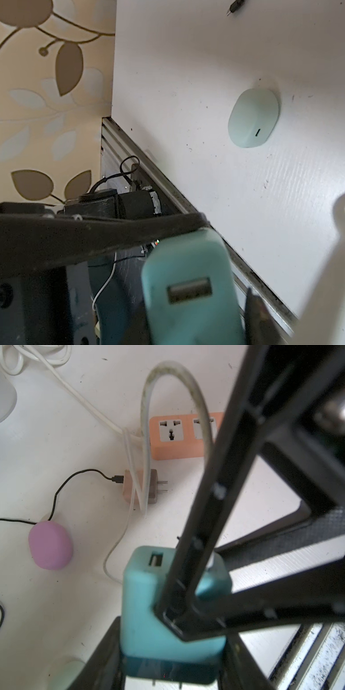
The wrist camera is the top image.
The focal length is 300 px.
the mint headset case at (253, 118), width about 4.3 cm
how far away is the mint headset case at (253, 118) from the camera in this shot about 28.2 cm
